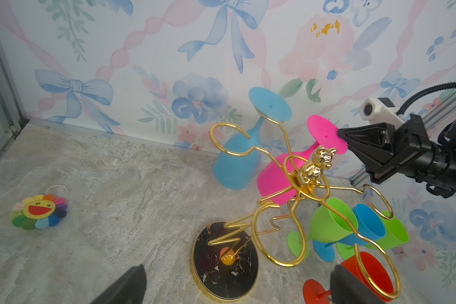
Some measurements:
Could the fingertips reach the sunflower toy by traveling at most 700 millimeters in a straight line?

yep

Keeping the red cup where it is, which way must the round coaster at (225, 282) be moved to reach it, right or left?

right

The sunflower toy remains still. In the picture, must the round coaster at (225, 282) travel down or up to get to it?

up

